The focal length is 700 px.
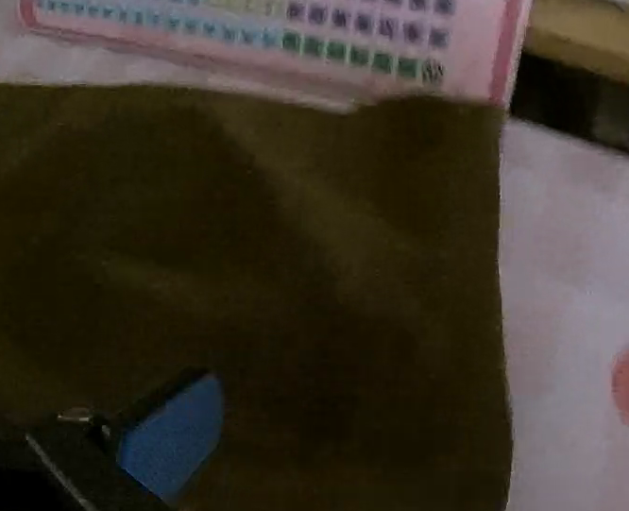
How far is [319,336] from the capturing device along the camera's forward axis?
0.226m

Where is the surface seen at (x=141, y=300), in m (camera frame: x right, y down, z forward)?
(-0.060, 0.016, 0.240)

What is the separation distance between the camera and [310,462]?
0.657ft

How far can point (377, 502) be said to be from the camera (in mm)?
192

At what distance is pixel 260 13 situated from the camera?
1.104ft

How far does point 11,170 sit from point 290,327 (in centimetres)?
15.7

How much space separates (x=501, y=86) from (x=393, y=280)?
0.116m

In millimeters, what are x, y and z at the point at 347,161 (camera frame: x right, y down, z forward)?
(13, -37, 275)

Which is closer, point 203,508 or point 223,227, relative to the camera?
point 203,508

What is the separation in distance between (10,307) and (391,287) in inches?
5.36

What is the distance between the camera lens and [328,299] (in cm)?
23.3

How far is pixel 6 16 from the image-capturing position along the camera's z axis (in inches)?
17.14

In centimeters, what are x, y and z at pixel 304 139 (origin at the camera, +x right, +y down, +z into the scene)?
(-0.4, -4.7, 28.4)

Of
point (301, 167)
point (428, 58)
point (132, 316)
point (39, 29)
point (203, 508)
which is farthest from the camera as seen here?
point (39, 29)

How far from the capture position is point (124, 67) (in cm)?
37.1

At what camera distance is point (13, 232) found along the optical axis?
265 millimetres

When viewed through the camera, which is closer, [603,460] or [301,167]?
[603,460]

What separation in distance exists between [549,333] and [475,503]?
7.7 cm

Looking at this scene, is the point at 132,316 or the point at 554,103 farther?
the point at 554,103

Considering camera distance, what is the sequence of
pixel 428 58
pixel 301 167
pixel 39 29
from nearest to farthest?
1. pixel 301 167
2. pixel 428 58
3. pixel 39 29

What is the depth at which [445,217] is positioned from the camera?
25.3cm

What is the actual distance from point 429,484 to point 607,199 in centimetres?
15.3

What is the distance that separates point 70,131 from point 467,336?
0.205 m
